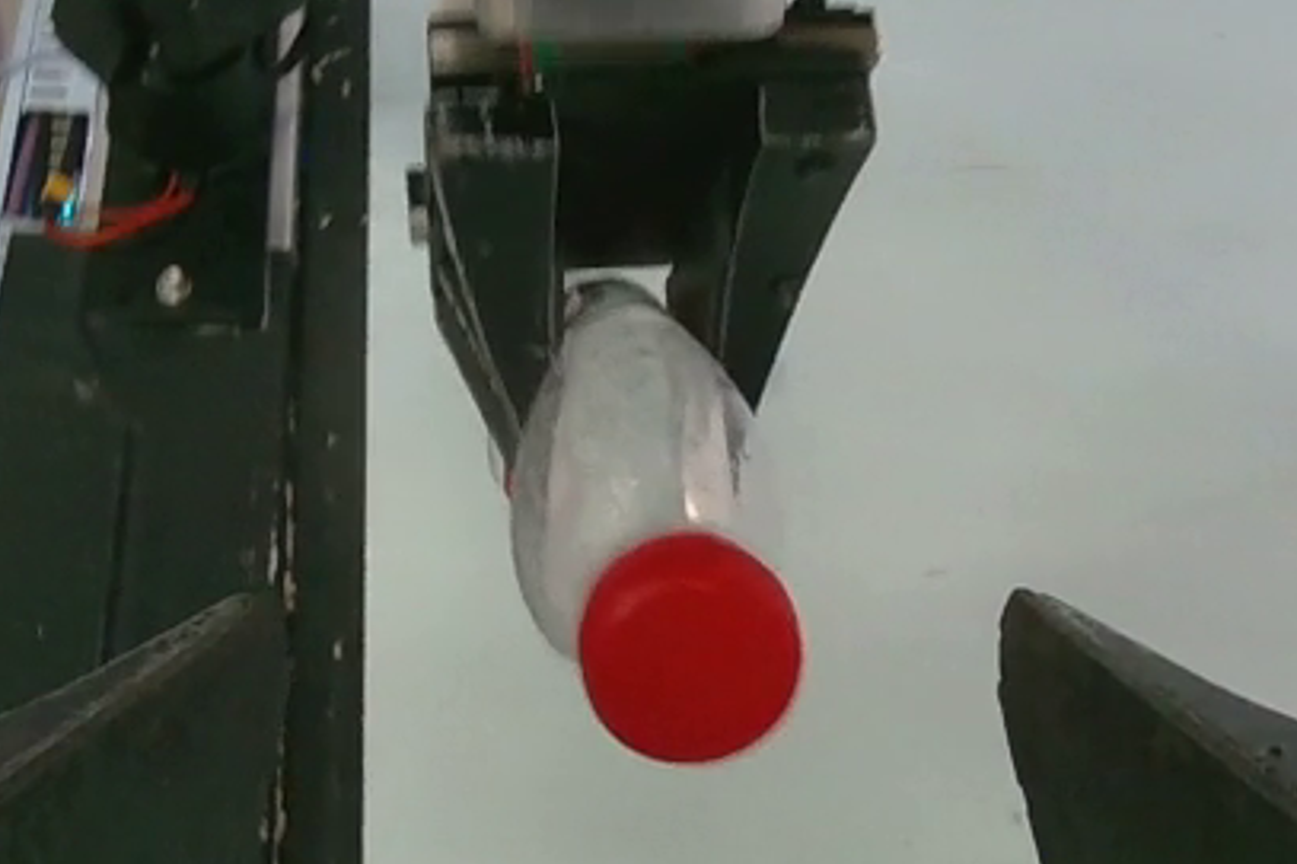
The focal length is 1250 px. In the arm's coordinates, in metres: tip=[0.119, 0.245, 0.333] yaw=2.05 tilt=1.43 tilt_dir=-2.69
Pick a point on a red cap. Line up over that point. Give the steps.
Red cap: pixel (686, 636)
Where the gripper would land: (598, 711)
Gap right in the image ≈ 0.011 m
Gap up in the image ≈ 0.009 m
Image right, in the arm's axes = (cos(yaw), sin(yaw)) = (cos(2.05), sin(2.05)) = (-0.461, 0.887)
Image up, in the arm's axes = (-sin(yaw), cos(yaw)) = (-0.887, -0.461)
Move = gap right × image right + gap up × image up = 0.011 × (-0.461, 0.887) + 0.009 × (-0.887, -0.461) = (-0.013, 0.006) m
New position = tip + move = (0.119, 0.245) + (-0.013, 0.006) = (0.106, 0.251) m
Distance to move = √((-0.013)² + 0.006²) = 0.014 m
Lined up before the move (within 0.02 m)? 0.014 < 0.02, so yes
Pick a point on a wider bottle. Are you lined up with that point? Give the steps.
Wider bottle: pixel (638, 530)
Where the gripper would land: (598, 711)
Gap right in the image ≈ 0.006 m
Gap up in the image ≈ 0.031 m
Image right, in the arm's axes = (cos(yaw), sin(yaw)) = (cos(2.05), sin(2.05)) = (-0.461, 0.887)
Image up, in the arm's axes = (-sin(yaw), cos(yaw)) = (-0.887, -0.461)
Move = gap right × image right + gap up × image up = 0.006 × (-0.461, 0.887) + 0.031 × (-0.887, -0.461) = (-0.030, -0.009) m
New position = tip + move = (0.119, 0.245) + (-0.030, -0.009) = (0.089, 0.236) m
Distance to move = √((-0.030)² + (-0.009)²) = 0.031 m
Lined up (within 0.02 m)? 0.031 ≥ 0.02, so no
